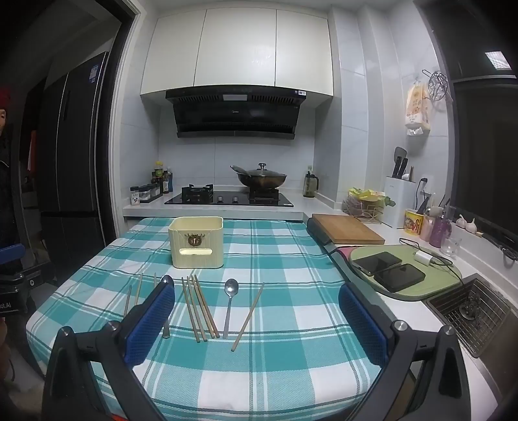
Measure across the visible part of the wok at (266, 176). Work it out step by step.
Actual size ≈ 29.6 cm
Edge pixels: (238, 176), (286, 176)
Apparent size = 286 - 238 = 48 px
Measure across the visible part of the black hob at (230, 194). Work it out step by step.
Actual size ≈ 70.6 cm
Edge pixels: (178, 194), (284, 196)
Apparent size = sqrt((284 - 178)^2 + (196 - 194)^2) = 106 px
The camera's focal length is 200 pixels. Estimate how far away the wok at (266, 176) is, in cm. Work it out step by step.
Distance from the camera = focal length * actual size / apparent size = 200 * 29.6 / 48 = 123.3 cm
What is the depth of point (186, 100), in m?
1.076
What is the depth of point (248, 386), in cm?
23.1
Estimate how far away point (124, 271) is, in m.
0.497
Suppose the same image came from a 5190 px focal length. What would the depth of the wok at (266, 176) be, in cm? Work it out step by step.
Distance from the camera = focal length * actual size / apparent size = 5190 * 29.6 / 48 = 3200.5 cm
